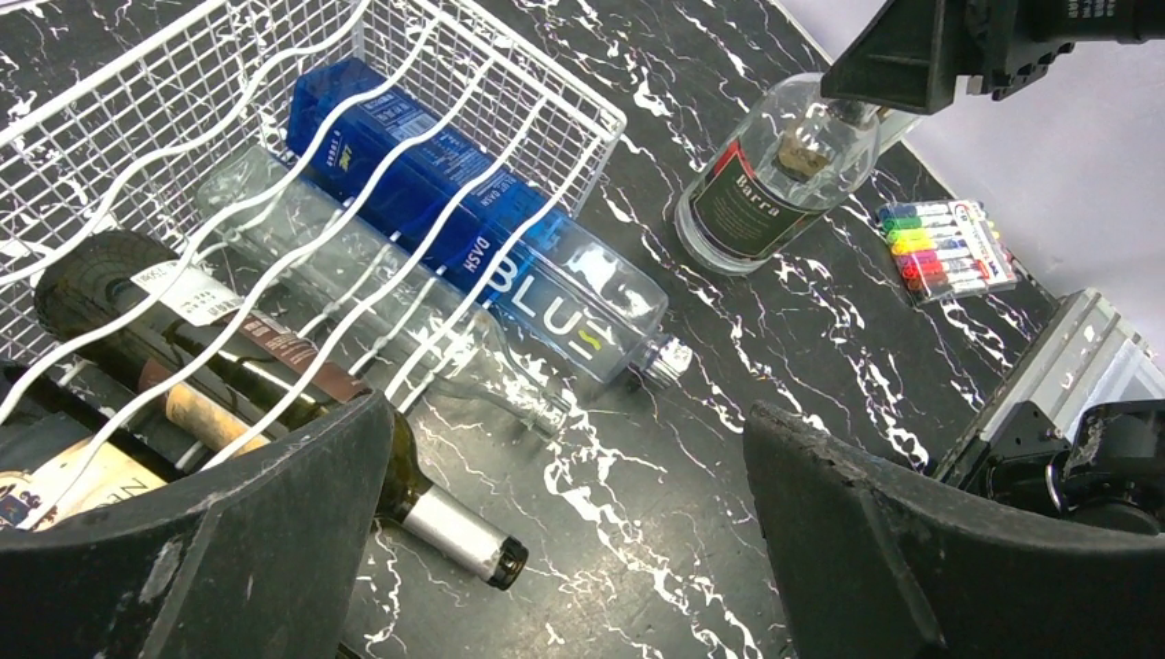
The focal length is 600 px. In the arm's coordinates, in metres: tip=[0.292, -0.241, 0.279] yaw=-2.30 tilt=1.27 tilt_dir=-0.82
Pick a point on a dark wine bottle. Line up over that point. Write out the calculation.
Dark wine bottle: at (50, 426)
Spot straight below the gripper: (457, 499)
Offset right in the image ≈ -0.195 m
Offset up in the image ≈ 0.023 m
Image right, in the arm's axes = (cos(yaw), sin(yaw)) = (cos(-2.30), sin(-2.30)) = (-0.666, -0.746)
Image up, in the arm's axes = (-sin(yaw), cos(yaw)) = (0.746, -0.666)
Move = offset right × image right + offset up × image up = -0.195 × (-0.666, -0.746) + 0.023 × (0.746, -0.666) = (0.147, 0.130) m
Goal = tip + move = (0.292, -0.241) + (0.147, 0.130) = (0.439, -0.111) m
Distance to move = √(0.147² + 0.130²) = 0.196 m
Lined up already (within 0.02 m)? 0.196 ≥ 0.02, so no
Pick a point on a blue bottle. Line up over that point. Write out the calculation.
Blue bottle: at (568, 287)
Spot straight below the gripper: (457, 499)
Offset right in the image ≈ 0.061 m
Offset up in the image ≈ 0.136 m
Image right, in the arm's axes = (cos(yaw), sin(yaw)) = (cos(-2.30), sin(-2.30)) = (-0.666, -0.746)
Image up, in the arm's axes = (-sin(yaw), cos(yaw)) = (0.746, -0.666)
Move = offset right × image right + offset up × image up = 0.061 × (-0.666, -0.746) + 0.136 × (0.746, -0.666) = (0.061, -0.136) m
Goal = tip + move = (0.292, -0.241) + (0.061, -0.136) = (0.353, -0.377) m
Distance to move = √(0.061² + (-0.136)²) = 0.149 m
Lined up already (within 0.02 m)? 0.149 ≥ 0.02, so no
